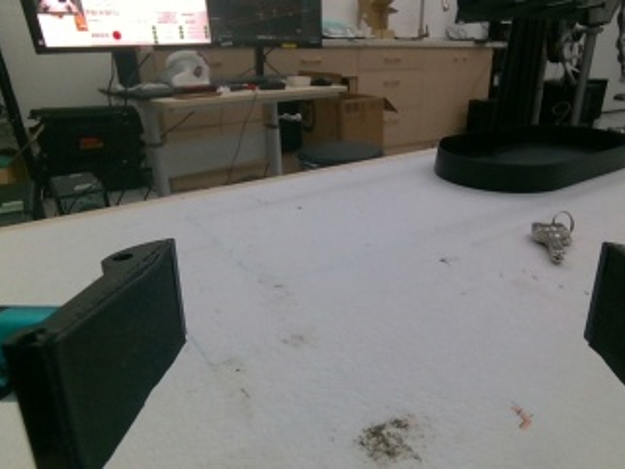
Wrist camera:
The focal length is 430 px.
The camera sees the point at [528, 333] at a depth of 22 centimeters.
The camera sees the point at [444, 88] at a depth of 266 centimeters.
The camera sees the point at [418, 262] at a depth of 31 centimeters.
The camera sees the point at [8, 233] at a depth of 37 centimeters.
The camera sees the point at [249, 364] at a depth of 20 centimeters.
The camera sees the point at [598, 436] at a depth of 16 centimeters.
